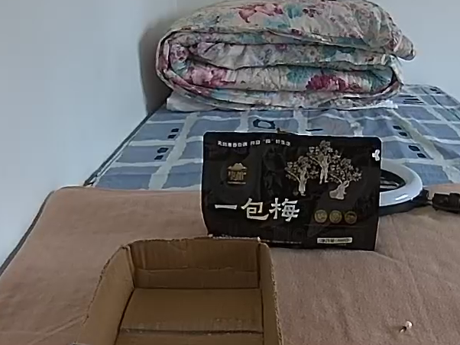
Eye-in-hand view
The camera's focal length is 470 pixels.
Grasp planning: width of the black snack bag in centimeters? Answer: 14.9 cm.
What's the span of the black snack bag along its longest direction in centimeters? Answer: 23.6 cm.
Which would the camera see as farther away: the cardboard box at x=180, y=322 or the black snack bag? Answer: The black snack bag.
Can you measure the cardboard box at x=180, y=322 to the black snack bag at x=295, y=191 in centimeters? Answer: 23.6 cm.
